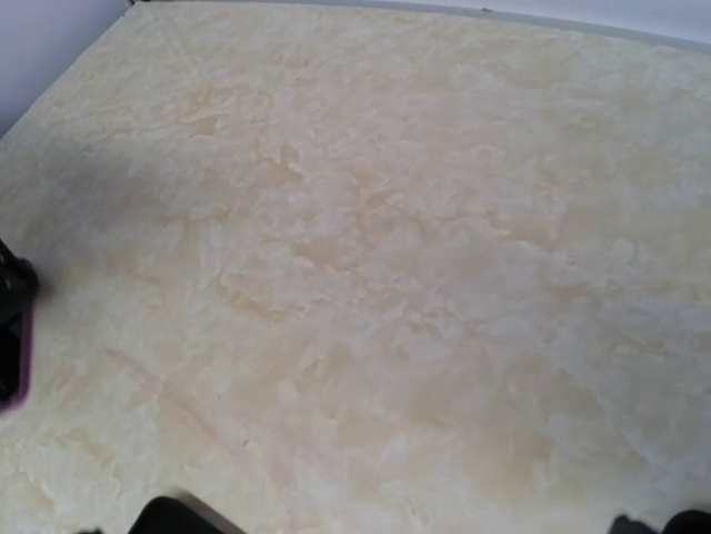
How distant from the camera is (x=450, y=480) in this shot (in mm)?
279

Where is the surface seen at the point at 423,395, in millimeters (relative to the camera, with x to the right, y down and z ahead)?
(41, 71, 309)

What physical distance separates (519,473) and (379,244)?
172 mm

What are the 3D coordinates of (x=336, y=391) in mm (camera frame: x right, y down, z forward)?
(-8, 72, 326)

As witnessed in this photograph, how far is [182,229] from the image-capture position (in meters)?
0.441

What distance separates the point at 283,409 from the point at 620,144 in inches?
11.11

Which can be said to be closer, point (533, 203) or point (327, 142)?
point (533, 203)

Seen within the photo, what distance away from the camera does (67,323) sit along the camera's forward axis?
0.426 metres

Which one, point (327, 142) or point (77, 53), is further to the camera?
point (77, 53)

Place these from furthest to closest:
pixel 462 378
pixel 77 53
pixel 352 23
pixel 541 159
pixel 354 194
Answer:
pixel 77 53, pixel 352 23, pixel 354 194, pixel 541 159, pixel 462 378

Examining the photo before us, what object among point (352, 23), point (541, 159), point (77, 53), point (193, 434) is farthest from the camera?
point (77, 53)

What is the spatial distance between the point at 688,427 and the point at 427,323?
155 millimetres

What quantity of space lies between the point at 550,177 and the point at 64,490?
387mm

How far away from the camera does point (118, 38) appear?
2.268 ft

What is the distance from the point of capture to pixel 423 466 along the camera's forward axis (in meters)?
0.287

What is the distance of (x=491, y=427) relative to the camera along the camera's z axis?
288 millimetres

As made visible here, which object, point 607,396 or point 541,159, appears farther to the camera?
point 541,159

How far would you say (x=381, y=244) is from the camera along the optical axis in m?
0.375

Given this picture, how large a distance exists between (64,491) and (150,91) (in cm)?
41.6

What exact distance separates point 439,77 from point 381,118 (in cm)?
6.2

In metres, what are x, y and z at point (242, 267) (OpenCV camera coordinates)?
(-0.076, 0.000, 0.400)

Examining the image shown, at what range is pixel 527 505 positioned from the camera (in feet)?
0.855

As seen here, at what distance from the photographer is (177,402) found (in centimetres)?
35.5
